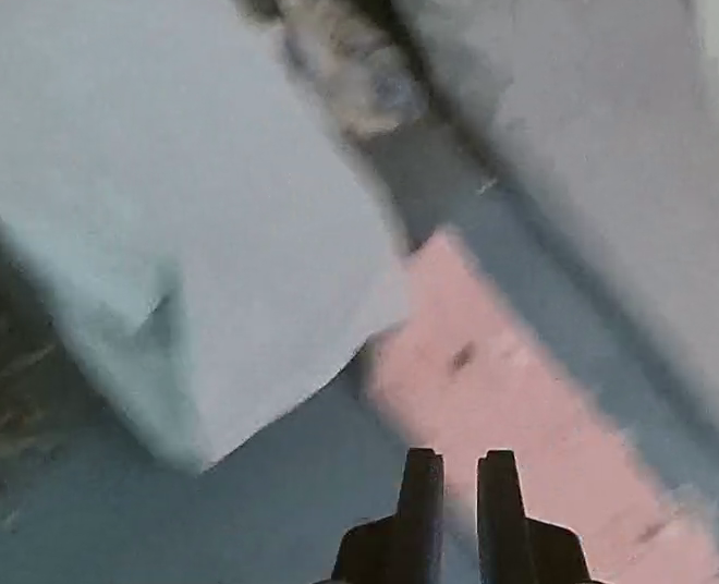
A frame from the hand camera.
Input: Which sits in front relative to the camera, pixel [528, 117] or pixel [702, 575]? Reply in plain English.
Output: Looks like pixel [702, 575].
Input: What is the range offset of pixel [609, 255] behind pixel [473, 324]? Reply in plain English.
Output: Pixel [609, 255] sits 148 mm further back.
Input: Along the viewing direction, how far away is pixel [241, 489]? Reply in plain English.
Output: Depth: 275 mm.
